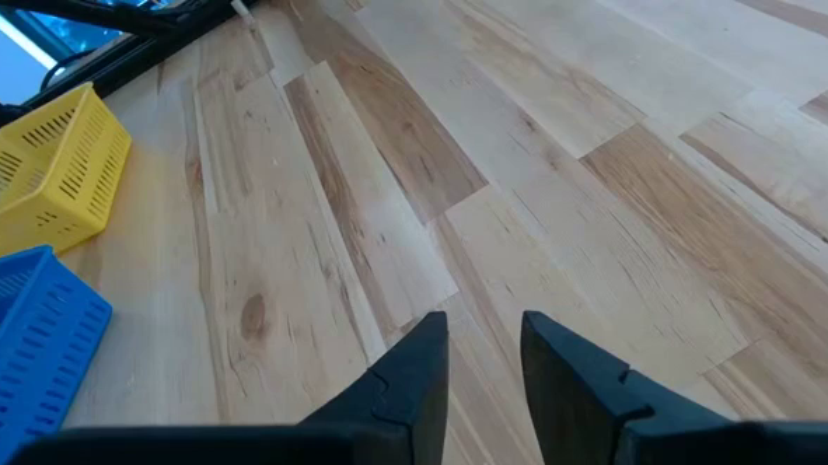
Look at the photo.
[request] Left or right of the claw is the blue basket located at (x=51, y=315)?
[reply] left
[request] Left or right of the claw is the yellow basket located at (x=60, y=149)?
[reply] left
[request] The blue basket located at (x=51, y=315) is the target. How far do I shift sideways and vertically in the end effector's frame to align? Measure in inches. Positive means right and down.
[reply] [-9.5, 2.8]
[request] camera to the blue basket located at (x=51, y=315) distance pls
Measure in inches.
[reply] 10.4
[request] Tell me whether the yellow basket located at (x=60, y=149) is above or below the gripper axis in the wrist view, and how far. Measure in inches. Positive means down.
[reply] -0.3
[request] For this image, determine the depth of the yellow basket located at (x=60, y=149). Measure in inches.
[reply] 13.8
